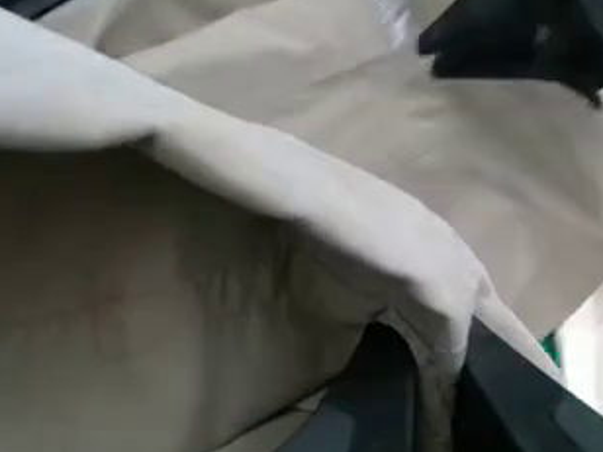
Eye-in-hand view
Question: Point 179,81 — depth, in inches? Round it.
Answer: 12

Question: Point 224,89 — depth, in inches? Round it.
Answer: 12

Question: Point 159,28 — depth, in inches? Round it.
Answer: 12

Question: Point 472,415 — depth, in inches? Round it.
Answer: 3

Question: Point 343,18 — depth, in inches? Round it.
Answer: 13

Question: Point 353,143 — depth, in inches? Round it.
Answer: 13

